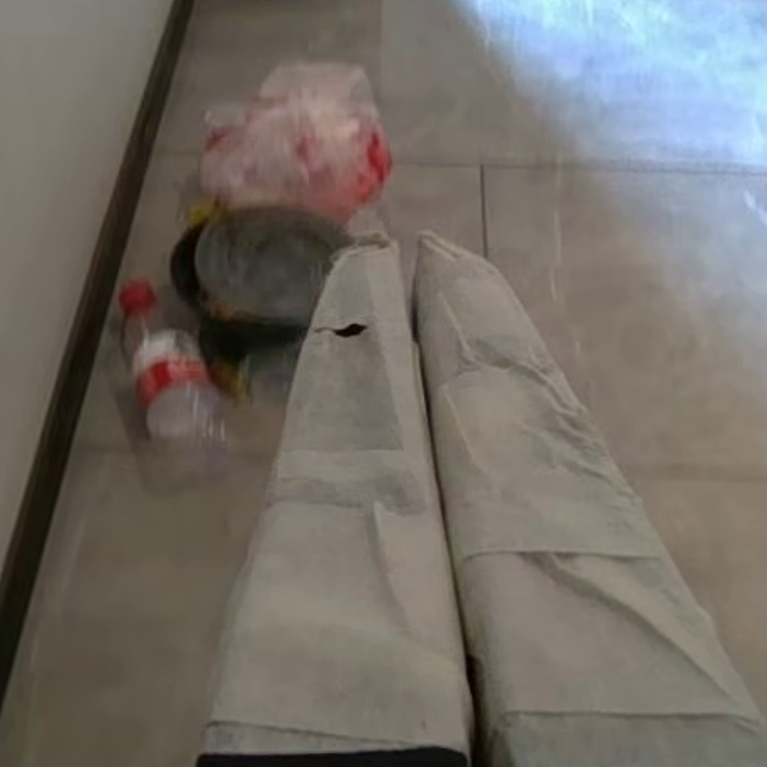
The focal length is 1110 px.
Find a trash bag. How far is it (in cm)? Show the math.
Location: (297, 155)
Edges: (209, 126), (388, 148)
Size in the image = √((388 − 209)² + (148 − 126)²) = 180 px
Real size ≈ 18.2 cm
Depth = focal length × real size ÷ size in the image = 1110 × 18.2 ÷ 180 = 112.2 cm
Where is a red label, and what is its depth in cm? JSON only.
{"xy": [168, 370], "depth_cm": 93.4}
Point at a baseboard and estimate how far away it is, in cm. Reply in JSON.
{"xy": [56, 443], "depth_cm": 92.8}
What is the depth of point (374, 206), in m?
1.159
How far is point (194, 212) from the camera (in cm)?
106.5
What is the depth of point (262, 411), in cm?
98.1
